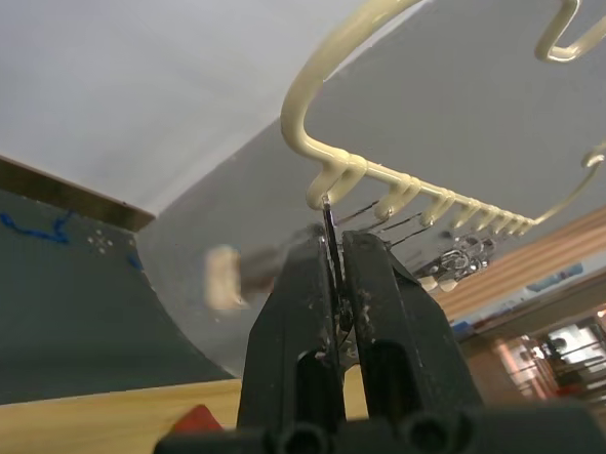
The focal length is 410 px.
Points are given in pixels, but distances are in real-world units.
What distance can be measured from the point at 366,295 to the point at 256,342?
0.067 feet

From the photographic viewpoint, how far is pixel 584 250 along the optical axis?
45.3 cm

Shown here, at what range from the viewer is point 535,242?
0.49m

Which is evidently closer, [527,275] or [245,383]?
[245,383]

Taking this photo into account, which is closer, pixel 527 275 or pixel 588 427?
pixel 588 427

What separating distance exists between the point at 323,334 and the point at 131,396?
1.149 feet

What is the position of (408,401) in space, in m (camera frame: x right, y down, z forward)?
(0.017, 0.028, 0.065)

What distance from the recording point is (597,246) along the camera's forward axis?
1.470ft

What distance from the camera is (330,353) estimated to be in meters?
0.07

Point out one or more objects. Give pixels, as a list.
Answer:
- endmost clip [329,229]

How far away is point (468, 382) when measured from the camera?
0.209ft

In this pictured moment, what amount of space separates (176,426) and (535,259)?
1.423ft

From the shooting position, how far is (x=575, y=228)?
18.31 inches

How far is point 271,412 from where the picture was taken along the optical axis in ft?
0.20

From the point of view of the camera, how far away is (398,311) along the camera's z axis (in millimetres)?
67

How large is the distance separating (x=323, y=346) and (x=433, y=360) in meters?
0.02

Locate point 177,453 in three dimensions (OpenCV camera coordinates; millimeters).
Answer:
(-17, 31, 55)

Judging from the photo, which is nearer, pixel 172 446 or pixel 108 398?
pixel 172 446
